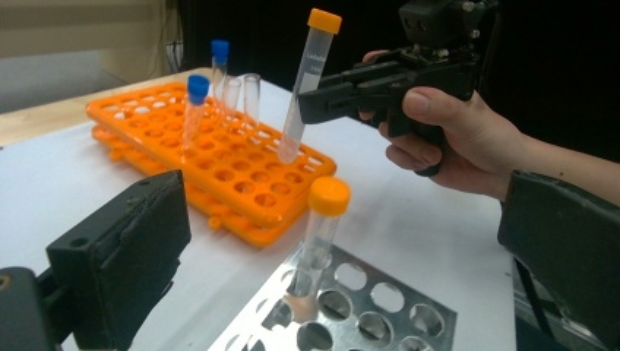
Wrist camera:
Input: Quick check: width of the orange cap located at (329, 192)? Give it in meters. Just the number.
Output: 0.021
Input: I'm wondering how far the orange rack located at (246, 189) is from the orange cap located at (329, 192). Give it in meters. Just the number.
Output: 0.137
Input: Now determine: the orange cap located at (329, 192) or the orange rack, which is farther from the camera?
Output: orange rack
